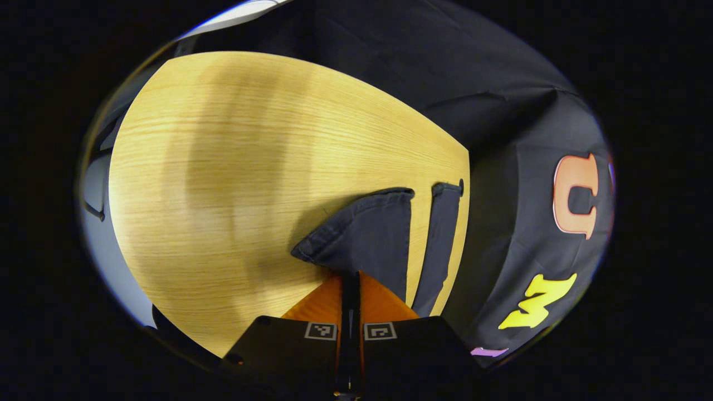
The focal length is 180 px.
Input: Along the optical axis, what's the offset from the point at (226, 299) to the point at (434, 293)? [meters] Round it.
Output: About 0.30 meters
Input: how much deeper in the frame is the point at (278, 265) than the pale wooden desk @ (223, 167)
[meters] Round it.
Output: About 0.03 meters
Input: From the pale wooden desk @ (223, 167), how far is the point at (342, 126)? [meters] Round it.
Output: About 0.11 meters
Input: Relative to the point at (342, 126), how far back does the point at (480, 179) sit? [meters] Round it.
Output: About 0.36 meters
Input: Find the difference in distance from the camera, the point at (488, 167) versus the point at (211, 214). [meters] Round it.
Output: About 0.40 meters
